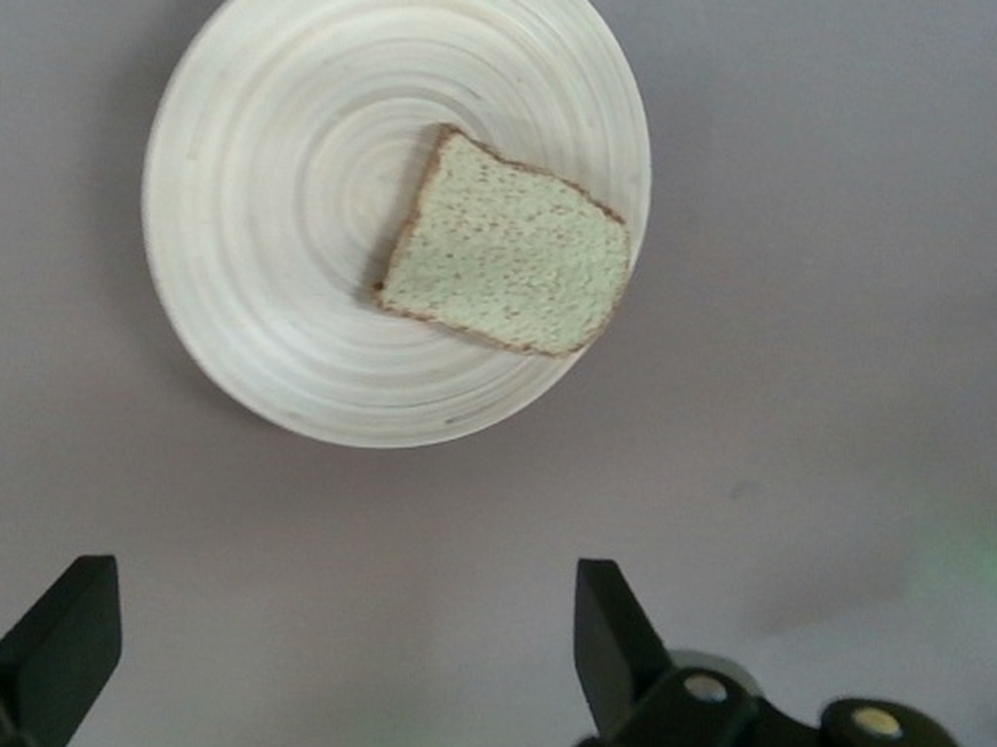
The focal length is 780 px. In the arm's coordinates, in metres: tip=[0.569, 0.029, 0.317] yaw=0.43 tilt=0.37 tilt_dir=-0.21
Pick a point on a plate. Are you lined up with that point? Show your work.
Plate: at (290, 206)
Where the gripper would land: (217, 273)
Gap right in the image ≈ 0.046 m
Gap up in the image ≈ 0.032 m
Image right, in the arm's axes = (cos(yaw), sin(yaw)) = (cos(0.43), sin(0.43)) = (0.909, 0.417)
Image up, in the arm's axes = (-sin(yaw), cos(yaw)) = (-0.417, 0.909)
Move = gap right × image right + gap up × image up = 0.046 × (0.909, 0.417) + 0.032 × (-0.417, 0.909) = (0.028, 0.048) m
Goal = tip + move = (0.569, 0.029) + (0.028, 0.048) = (0.597, 0.077) m
Distance to move = √(0.028² + 0.048²) = 0.056 m
Lined up (within 0.02 m)? 0.056 ≥ 0.02, so no
